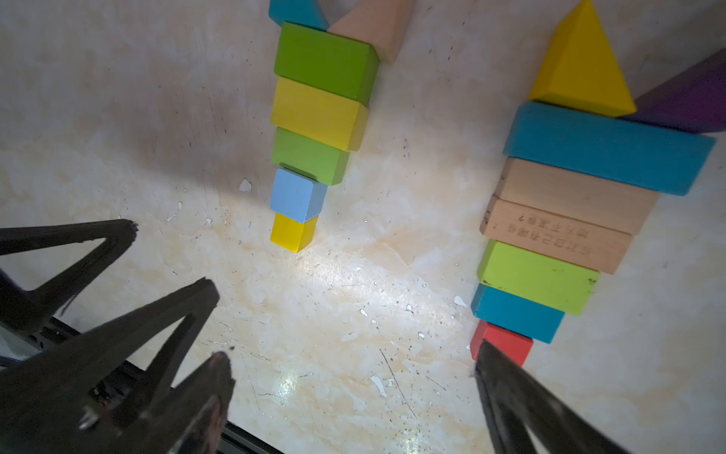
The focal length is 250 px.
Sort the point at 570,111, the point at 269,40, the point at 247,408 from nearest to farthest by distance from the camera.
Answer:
1. the point at 570,111
2. the point at 269,40
3. the point at 247,408

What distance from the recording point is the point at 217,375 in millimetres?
84

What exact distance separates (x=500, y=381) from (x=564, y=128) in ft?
0.448

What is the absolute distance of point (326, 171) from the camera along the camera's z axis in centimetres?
17.8

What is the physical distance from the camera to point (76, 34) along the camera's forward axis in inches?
9.63

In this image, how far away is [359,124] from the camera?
174 millimetres

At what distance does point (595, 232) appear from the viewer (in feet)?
0.495

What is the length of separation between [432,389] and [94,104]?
16.14 inches

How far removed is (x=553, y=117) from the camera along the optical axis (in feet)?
0.476

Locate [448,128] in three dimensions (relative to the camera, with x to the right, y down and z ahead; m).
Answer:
(0.065, -0.057, 0.175)

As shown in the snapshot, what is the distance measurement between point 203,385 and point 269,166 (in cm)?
16.7

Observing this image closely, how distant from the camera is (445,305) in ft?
0.652

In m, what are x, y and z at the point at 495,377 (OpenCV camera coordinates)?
(0.046, 0.048, 0.083)

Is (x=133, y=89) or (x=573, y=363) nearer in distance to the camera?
(x=573, y=363)

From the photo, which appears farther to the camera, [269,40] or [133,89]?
[133,89]

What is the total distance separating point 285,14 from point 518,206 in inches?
7.32

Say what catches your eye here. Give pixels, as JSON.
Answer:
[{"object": "red block", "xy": [506, 344]}]

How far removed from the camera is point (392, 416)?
0.232m
